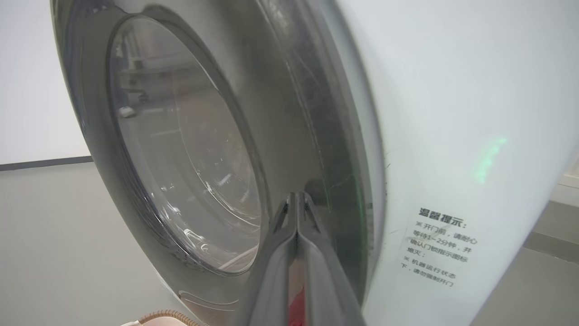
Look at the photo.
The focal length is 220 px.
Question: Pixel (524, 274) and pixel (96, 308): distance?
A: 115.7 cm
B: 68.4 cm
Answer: A

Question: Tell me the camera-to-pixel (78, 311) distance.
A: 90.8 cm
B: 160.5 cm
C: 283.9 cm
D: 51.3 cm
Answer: D

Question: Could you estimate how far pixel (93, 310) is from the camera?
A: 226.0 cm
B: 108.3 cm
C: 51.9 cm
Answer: C

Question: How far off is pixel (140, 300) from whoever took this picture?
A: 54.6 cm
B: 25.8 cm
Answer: A

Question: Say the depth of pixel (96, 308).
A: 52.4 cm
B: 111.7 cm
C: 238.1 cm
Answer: A

